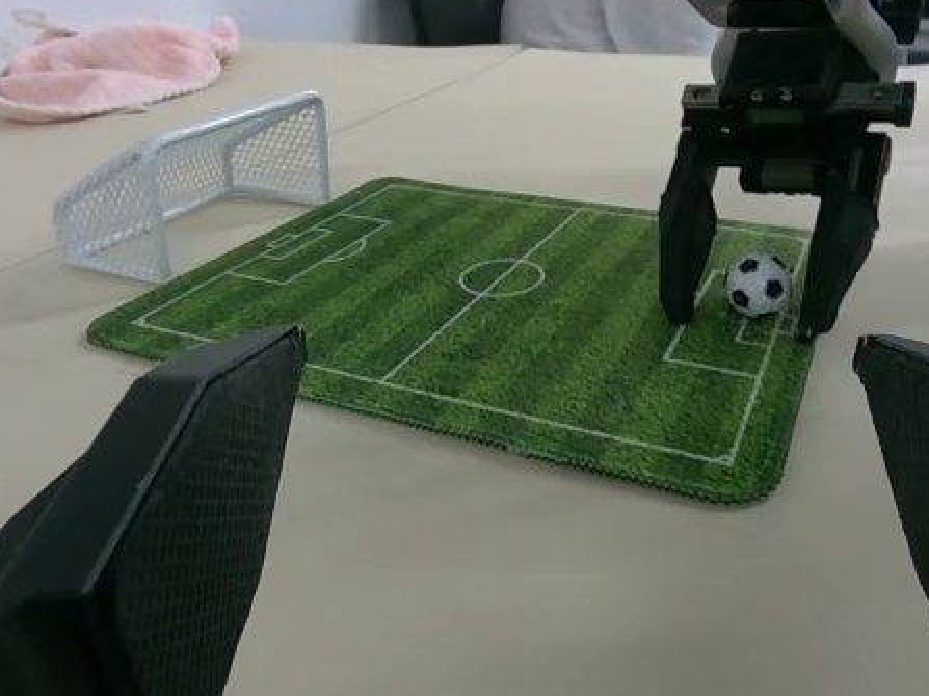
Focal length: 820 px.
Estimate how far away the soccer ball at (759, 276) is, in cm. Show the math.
Actual span ≈ 2.2 cm
Endpoints: (759, 252), (759, 316)
Apparent span = 316 - 252 = 64 px
Depth = focal length * actual span / apparent span = 820 * 2.2 / 64 = 28.2 cm
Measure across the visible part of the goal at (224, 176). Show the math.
Actual span ≈ 12.9 cm
Endpoints: (66, 255), (325, 127)
Apparent span = sqrt((325 - 66)^2 + (255 - 127)^2) = 289 px
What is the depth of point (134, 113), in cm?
61.3
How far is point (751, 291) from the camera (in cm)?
27.3
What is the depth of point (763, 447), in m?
0.211
